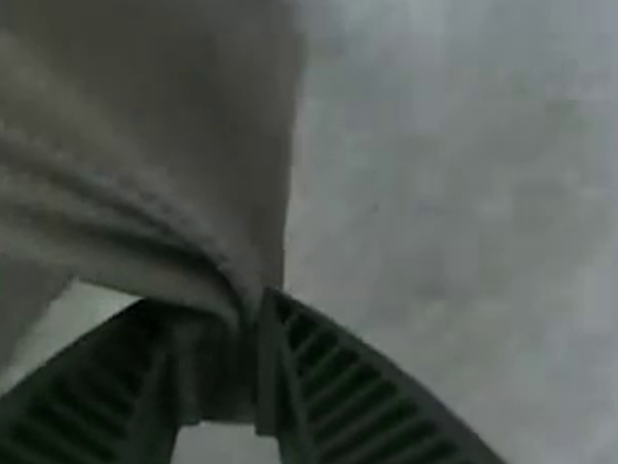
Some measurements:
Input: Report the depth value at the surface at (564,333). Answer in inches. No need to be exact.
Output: 11 inches
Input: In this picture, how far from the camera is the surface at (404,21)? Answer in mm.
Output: 232 millimeters
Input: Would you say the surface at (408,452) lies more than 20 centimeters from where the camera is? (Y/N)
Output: N
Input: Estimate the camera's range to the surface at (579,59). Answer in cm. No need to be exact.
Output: 25 centimeters
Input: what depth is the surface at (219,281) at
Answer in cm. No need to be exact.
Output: 13 centimeters
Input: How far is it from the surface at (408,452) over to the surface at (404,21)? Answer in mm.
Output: 153 millimeters
